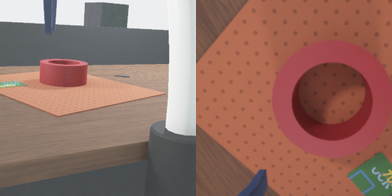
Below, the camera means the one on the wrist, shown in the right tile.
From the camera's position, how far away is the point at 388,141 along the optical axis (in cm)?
25.1

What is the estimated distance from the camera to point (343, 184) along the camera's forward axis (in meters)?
0.274

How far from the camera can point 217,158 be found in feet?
0.973

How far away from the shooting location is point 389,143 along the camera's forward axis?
252 millimetres

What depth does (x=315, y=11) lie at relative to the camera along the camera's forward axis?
0.233m

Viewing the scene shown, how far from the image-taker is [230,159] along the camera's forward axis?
29.4cm
